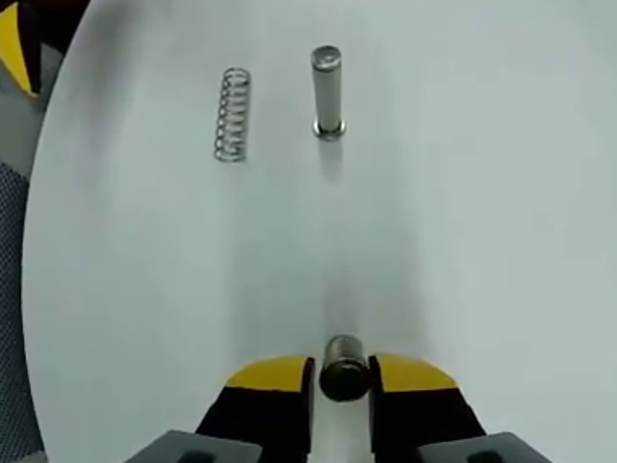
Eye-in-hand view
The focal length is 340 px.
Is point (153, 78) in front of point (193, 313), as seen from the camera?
no

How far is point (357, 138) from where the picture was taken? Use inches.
The depth is 6.7 inches.

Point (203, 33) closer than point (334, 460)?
no

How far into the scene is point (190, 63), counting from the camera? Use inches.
Depth: 7.5 inches.

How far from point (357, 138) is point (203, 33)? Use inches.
5.2 inches or so.

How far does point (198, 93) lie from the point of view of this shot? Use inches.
The depth is 7.3 inches.

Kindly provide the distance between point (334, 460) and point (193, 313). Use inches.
3.9 inches or so.

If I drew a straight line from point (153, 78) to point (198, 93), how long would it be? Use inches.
Around 1.6 inches, point to point.

